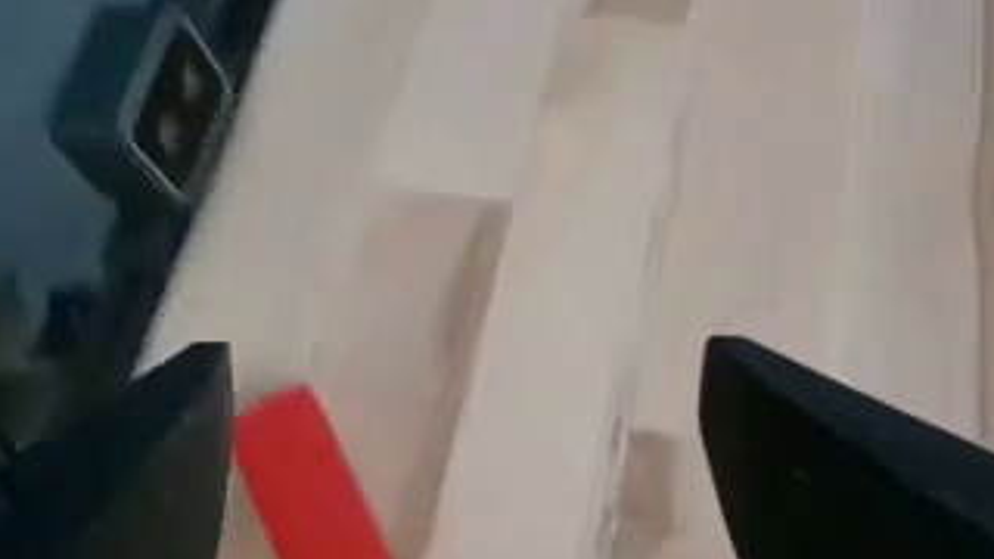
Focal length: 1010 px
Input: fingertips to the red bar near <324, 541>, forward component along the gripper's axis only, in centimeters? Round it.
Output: Around 11 centimeters
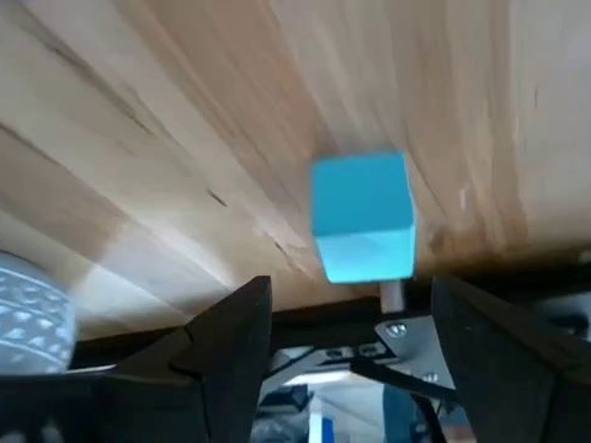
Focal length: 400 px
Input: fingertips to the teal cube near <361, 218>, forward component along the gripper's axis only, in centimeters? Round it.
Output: Around 1 centimeter
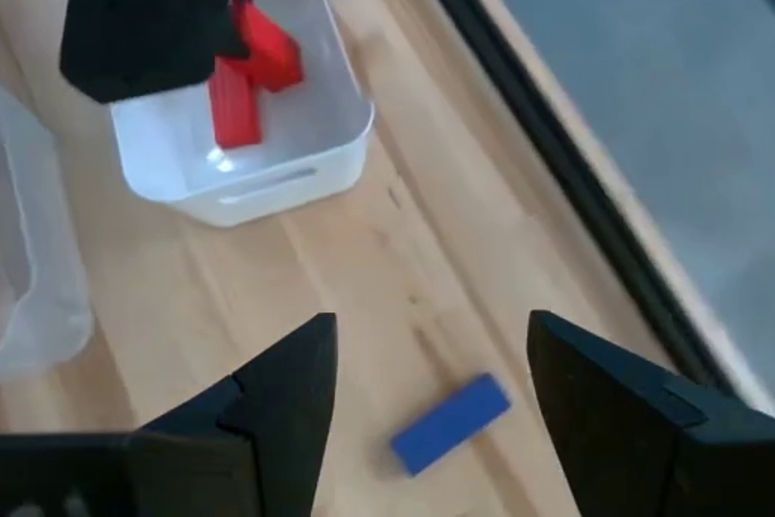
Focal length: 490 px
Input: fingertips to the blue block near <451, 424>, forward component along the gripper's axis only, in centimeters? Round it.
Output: Around 14 centimeters
